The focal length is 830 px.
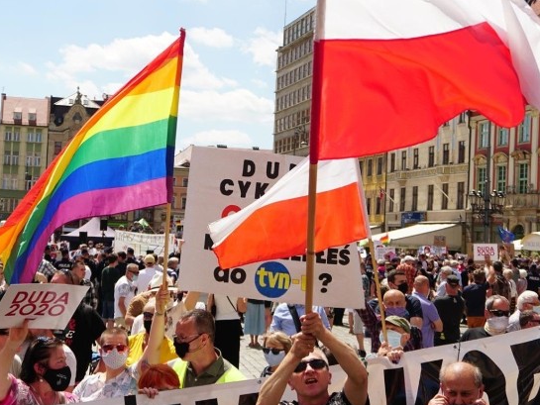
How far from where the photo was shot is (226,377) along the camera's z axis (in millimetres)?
5175

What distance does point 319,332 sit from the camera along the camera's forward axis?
158 inches

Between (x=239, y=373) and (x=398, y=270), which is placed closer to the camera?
(x=239, y=373)

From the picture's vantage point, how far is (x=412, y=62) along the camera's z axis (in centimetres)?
487

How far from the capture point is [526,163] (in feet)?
178

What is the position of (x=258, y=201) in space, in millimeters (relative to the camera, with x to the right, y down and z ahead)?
(-79, -7, 5548)

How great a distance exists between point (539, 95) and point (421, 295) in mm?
5592

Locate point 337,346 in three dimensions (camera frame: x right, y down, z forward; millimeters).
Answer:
(340, 726, 4228)

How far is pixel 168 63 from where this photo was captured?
664 cm

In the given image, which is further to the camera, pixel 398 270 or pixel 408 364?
pixel 398 270

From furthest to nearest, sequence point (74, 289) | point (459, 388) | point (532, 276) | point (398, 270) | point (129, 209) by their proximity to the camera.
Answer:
1. point (532, 276)
2. point (398, 270)
3. point (129, 209)
4. point (74, 289)
5. point (459, 388)

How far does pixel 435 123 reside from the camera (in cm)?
481

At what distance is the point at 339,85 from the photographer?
479 centimetres

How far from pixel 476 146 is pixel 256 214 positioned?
55.8 meters

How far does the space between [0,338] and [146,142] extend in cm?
196

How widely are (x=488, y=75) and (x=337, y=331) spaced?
1401cm

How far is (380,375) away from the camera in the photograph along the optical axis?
5.18 meters

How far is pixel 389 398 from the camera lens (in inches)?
204

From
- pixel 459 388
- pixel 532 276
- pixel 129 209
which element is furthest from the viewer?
pixel 532 276

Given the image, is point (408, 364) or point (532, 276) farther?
point (532, 276)

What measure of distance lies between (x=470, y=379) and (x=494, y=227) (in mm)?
51832

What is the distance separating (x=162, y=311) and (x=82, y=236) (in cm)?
3598

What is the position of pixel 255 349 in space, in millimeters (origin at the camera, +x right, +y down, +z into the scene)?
(-269, 2646, 15040)
